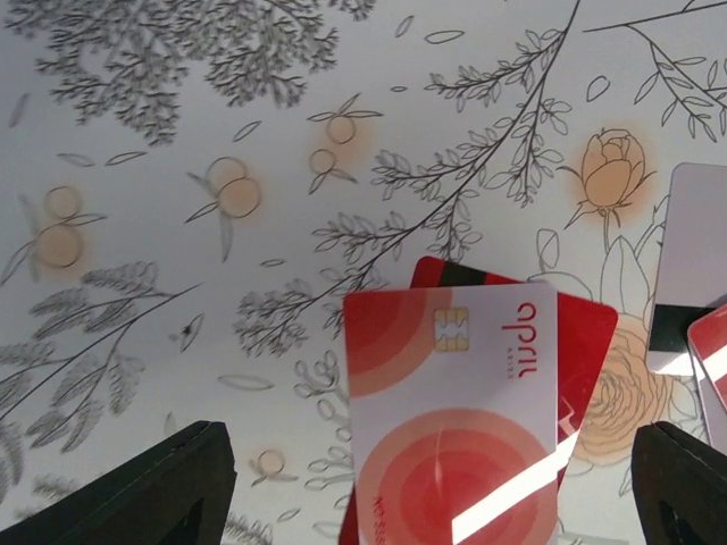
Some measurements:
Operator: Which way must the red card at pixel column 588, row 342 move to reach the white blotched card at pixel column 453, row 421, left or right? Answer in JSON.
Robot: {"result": "left"}
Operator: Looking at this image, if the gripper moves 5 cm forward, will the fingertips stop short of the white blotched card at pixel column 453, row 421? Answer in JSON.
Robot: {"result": false}
